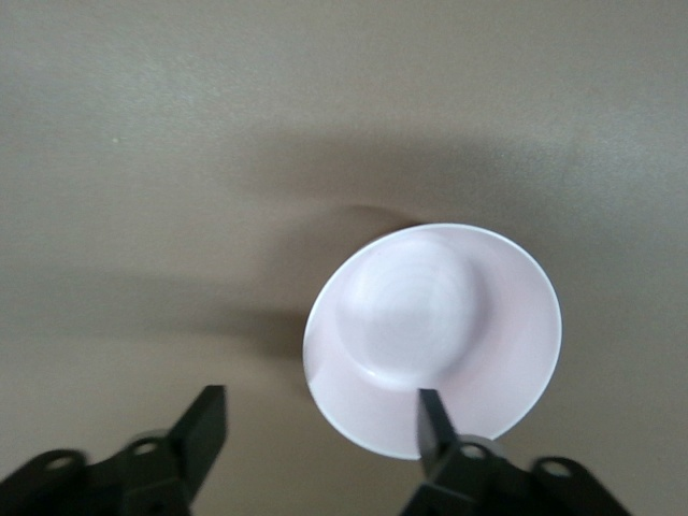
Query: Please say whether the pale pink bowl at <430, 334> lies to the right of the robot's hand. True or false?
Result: True
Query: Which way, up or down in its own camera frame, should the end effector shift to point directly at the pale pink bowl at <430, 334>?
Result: Up
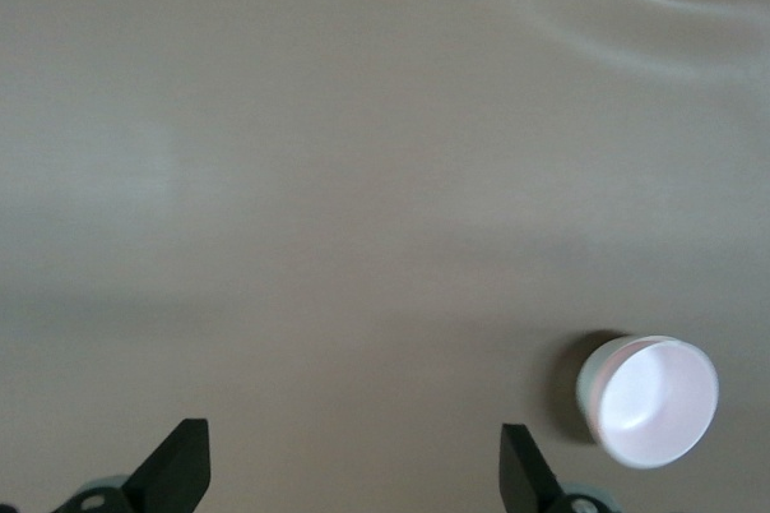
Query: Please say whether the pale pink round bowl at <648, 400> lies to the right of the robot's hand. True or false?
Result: True
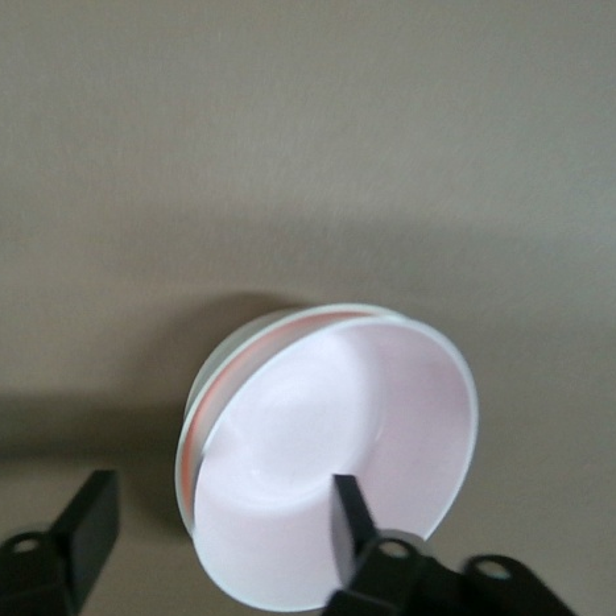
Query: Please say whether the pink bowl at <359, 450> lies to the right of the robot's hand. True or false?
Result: True
